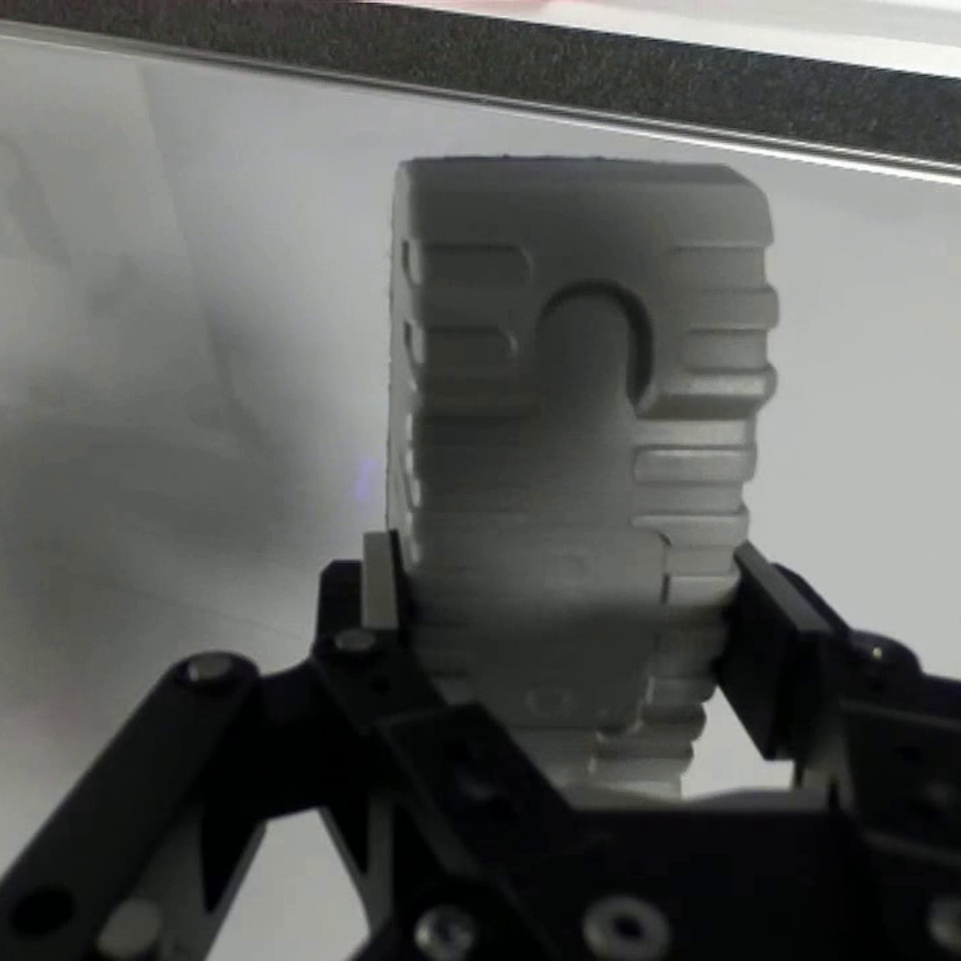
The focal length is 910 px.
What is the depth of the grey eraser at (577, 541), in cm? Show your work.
True size: about 10.6 cm
Edge pixels: (571, 784), (589, 158)
Size in pixels = sqrt((589 - 571)^2 + (784 - 158)^2) = 626 px
Distance from the camera = focal length * true size / size in pixels = 910 * 10.6 / 626 = 15.4 cm
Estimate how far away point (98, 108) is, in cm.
73.6
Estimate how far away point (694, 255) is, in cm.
13.5
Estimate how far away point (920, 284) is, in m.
0.605
